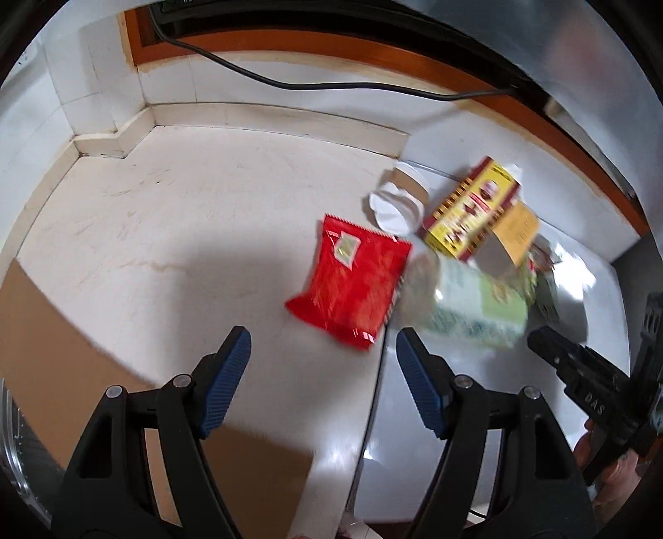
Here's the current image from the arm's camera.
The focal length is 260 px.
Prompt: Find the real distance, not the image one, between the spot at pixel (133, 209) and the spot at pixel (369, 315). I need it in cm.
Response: Estimated: 31.8cm.

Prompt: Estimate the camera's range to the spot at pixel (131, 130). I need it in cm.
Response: The camera is 28.8cm from the spot at pixel (131, 130).

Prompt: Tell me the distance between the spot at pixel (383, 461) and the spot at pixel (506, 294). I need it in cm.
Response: Somewhere around 17.3cm.

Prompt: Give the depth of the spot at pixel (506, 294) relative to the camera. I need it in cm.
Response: 17.5cm, roughly.

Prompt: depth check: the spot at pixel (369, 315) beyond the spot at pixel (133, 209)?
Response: No.

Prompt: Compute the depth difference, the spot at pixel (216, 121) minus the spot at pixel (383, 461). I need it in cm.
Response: That's about 15.5cm.

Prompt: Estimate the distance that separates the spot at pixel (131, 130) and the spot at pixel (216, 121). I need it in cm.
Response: I get 16.3cm.

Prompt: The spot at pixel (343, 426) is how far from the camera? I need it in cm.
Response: That's 17.5cm.

